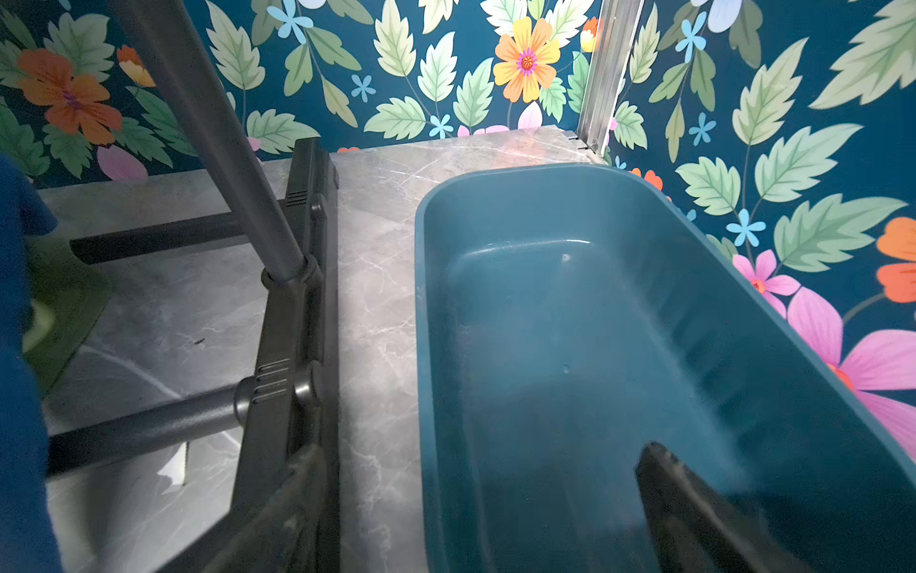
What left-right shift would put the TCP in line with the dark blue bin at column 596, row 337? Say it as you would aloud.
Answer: eight centimetres right
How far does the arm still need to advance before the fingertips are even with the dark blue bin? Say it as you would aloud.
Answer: eleven centimetres
